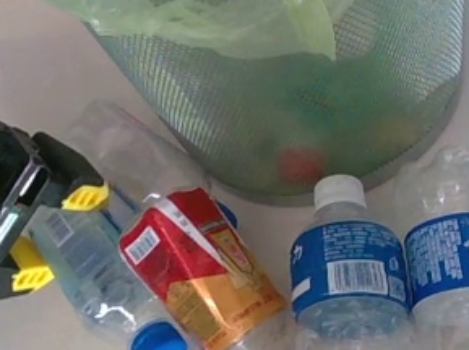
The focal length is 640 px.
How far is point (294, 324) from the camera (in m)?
0.377
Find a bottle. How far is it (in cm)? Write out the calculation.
Pixel: (346, 260)
Opposite edges: (297, 322), (407, 316)
Size in the image = sqrt((407 - 297)^2 + (322 - 316)^2) = 110 px
True size: about 5.8 cm
Distance = focal length * true size / size in the image = 640 * 5.8 / 110 = 33.7 cm
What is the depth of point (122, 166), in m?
0.463
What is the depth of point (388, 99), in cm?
35.2
